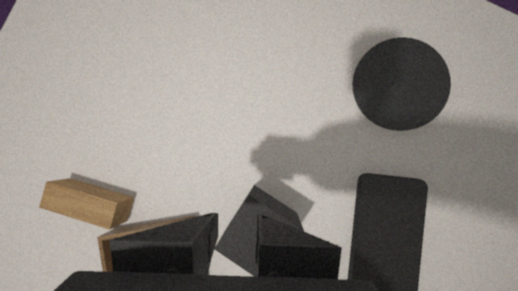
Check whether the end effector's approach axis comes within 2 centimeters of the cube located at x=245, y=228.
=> Nope
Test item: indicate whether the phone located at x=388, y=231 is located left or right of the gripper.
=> Right
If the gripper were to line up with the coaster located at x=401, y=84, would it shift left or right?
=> Right
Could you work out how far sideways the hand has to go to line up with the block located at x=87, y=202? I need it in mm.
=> 165 millimeters to the left
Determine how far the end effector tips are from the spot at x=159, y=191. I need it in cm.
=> 16.4 centimeters
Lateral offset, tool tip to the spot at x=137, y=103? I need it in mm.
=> 129 millimeters to the left
